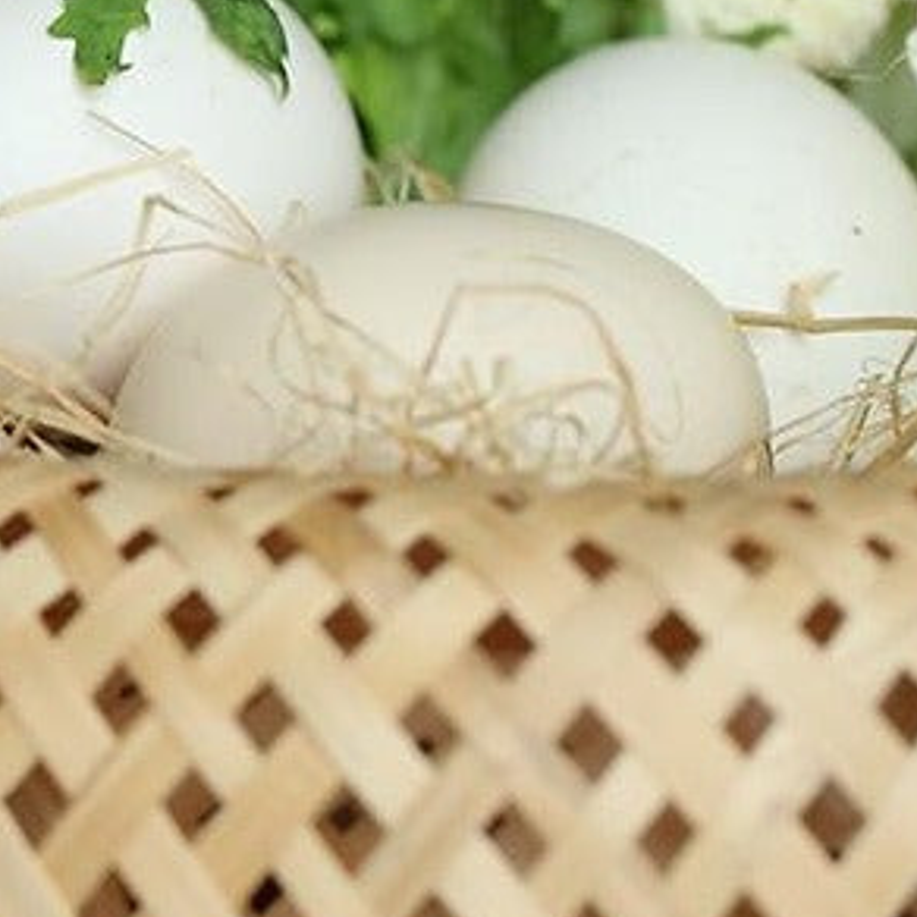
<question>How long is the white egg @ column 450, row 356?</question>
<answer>5.4 centimetres</answer>
